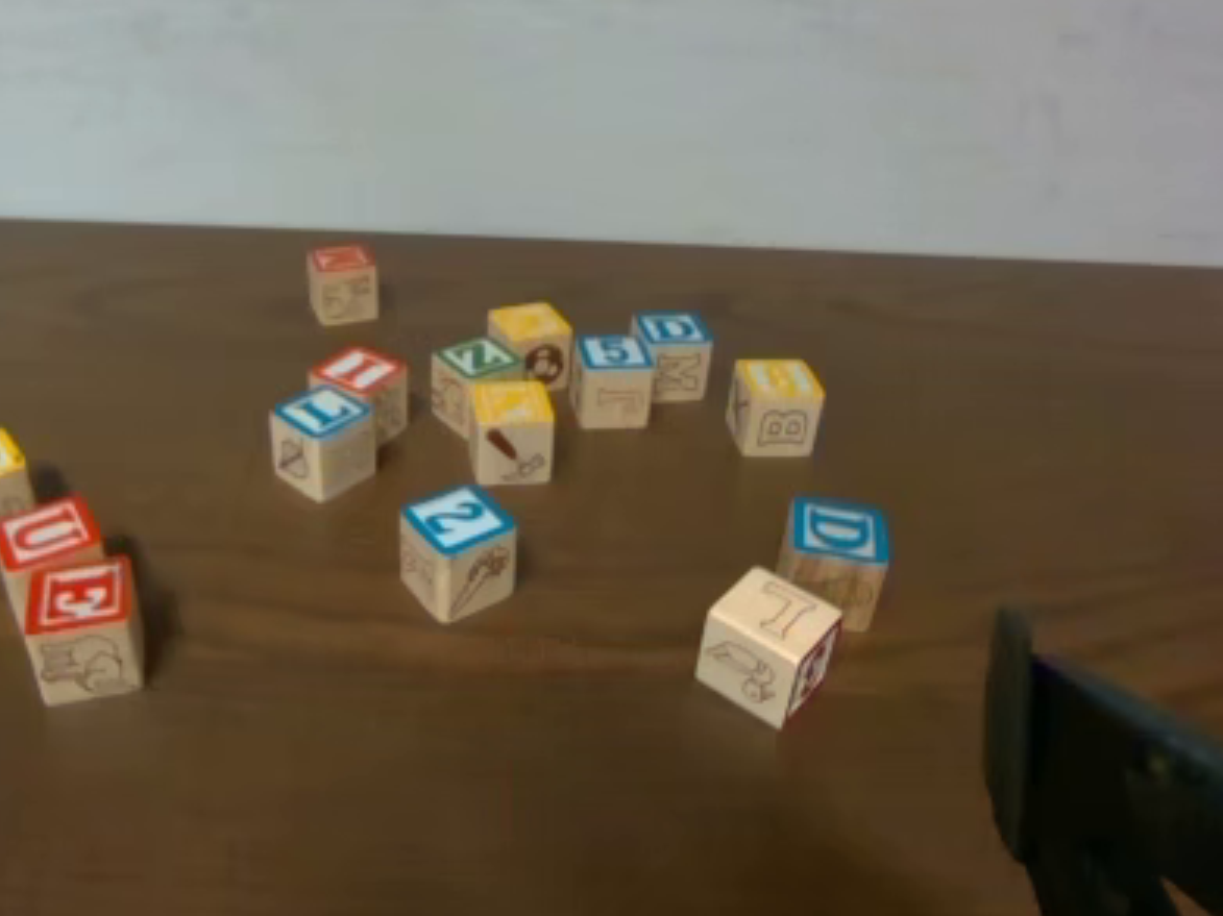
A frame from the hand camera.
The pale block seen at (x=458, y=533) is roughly 38 mm across.
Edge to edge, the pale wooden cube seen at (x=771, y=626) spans 36 mm.
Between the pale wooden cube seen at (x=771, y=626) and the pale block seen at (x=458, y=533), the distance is 101 mm.
